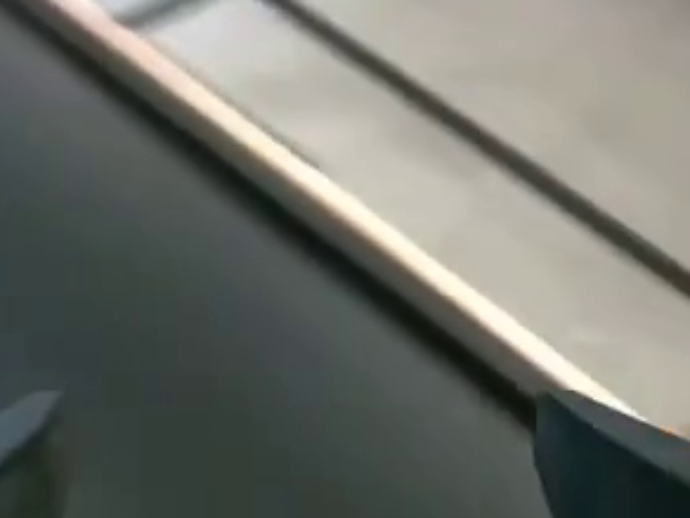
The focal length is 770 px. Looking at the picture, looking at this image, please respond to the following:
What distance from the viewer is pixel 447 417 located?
16.74 inches

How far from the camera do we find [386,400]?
0.424 m

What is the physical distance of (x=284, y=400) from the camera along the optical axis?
412 millimetres

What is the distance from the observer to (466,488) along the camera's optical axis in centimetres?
40.1

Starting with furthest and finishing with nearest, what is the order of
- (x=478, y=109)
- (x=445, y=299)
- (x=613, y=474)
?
(x=478, y=109) > (x=445, y=299) > (x=613, y=474)

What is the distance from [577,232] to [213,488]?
1.414m

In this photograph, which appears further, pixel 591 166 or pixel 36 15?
pixel 591 166

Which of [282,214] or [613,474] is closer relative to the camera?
[613,474]

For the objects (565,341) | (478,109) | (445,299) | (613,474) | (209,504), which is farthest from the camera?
(478,109)

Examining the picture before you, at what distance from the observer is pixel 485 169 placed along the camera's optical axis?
1733 mm

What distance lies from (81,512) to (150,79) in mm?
297

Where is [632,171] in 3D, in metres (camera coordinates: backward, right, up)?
(-1.821, 0.636, 0.193)

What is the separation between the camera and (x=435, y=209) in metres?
1.625

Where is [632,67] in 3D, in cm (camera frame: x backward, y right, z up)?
(-207.3, 71.9, 48.2)

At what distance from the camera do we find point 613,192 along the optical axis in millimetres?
1764

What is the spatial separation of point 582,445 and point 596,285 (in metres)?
1.561

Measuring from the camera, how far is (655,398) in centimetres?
144.2

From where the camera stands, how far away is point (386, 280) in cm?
46.5

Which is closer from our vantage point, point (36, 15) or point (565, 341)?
point (36, 15)

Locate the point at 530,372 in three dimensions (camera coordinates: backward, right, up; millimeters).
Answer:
(-439, 102, -64)

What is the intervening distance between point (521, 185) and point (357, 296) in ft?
4.345

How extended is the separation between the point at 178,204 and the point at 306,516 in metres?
0.214

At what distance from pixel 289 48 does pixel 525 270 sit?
77.4cm
